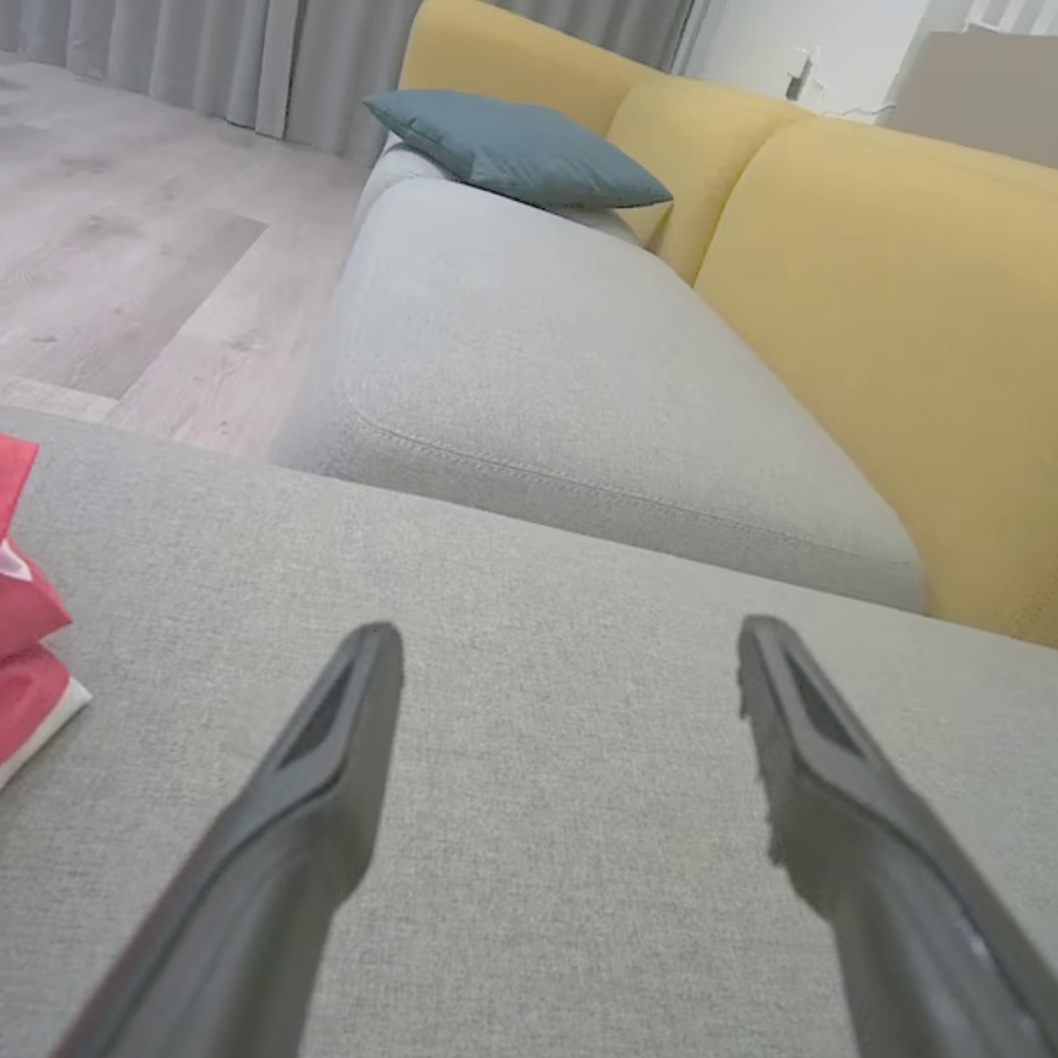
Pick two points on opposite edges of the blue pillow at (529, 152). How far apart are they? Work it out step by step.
Actual size ~ 65.2 cm
Edges: (366, 100), (669, 198)
Size in the image = sqrt((669 - 366)**2 + (198 - 100)**2) = 318 px
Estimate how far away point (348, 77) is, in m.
3.276
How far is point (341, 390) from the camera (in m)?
0.660
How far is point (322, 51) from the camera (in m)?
3.223
